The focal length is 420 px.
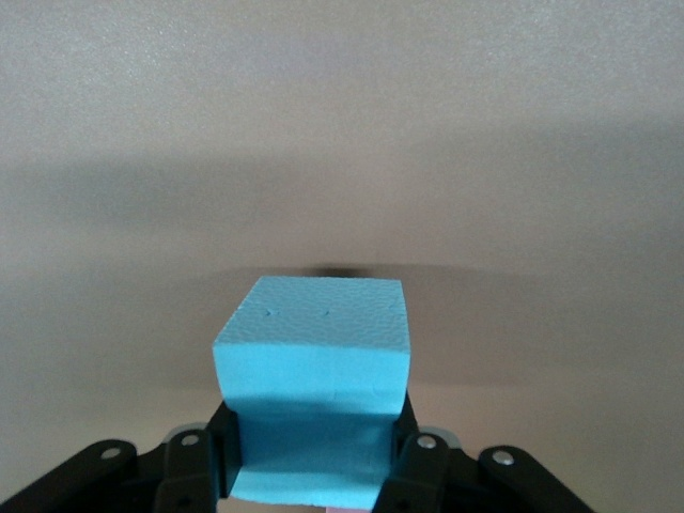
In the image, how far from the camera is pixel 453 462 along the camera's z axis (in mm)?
112

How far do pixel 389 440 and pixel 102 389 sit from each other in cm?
19.2

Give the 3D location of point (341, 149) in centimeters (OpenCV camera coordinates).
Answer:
(-0.2, -4.9, 18.2)

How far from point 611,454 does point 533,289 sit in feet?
0.38

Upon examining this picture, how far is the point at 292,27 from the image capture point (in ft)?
0.55

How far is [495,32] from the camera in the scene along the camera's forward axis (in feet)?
0.53

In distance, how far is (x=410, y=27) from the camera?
0.16 m

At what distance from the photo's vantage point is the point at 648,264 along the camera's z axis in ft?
0.63

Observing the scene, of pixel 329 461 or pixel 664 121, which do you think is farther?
pixel 664 121

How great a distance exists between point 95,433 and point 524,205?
0.28 m

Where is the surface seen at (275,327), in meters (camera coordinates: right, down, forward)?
(-0.022, 0.021, 0.130)

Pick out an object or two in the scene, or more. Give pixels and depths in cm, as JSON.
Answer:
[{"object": "light blue block", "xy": [313, 369], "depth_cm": 12.2}]

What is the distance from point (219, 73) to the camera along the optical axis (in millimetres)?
174

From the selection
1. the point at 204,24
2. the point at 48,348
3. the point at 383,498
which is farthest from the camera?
the point at 48,348

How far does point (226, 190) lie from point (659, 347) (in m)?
0.23

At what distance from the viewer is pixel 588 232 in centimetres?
18.8

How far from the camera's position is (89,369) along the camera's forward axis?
0.23 meters

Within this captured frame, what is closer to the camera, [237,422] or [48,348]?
[237,422]
